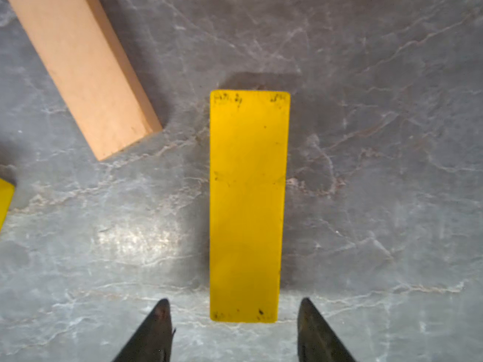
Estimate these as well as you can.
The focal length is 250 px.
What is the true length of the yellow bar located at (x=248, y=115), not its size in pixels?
0.085 m
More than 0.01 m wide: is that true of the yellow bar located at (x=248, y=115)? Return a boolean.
true
